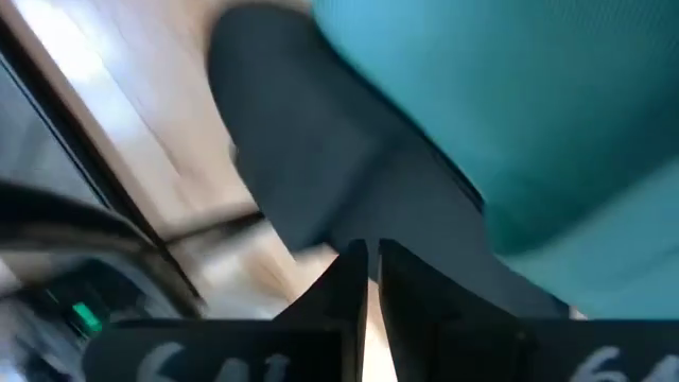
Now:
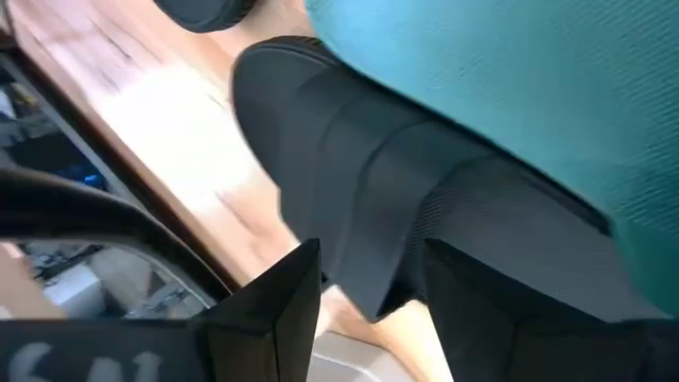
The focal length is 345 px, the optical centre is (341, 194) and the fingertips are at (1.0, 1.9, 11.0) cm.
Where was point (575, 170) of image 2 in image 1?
[477, 166]
